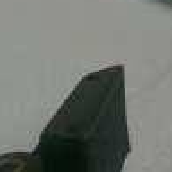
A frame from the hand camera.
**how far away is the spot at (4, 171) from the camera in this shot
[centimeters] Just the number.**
7.2

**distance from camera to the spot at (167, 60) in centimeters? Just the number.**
15.6

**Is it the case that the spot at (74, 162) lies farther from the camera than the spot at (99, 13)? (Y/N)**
N

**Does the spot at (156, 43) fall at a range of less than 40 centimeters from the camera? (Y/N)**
Y

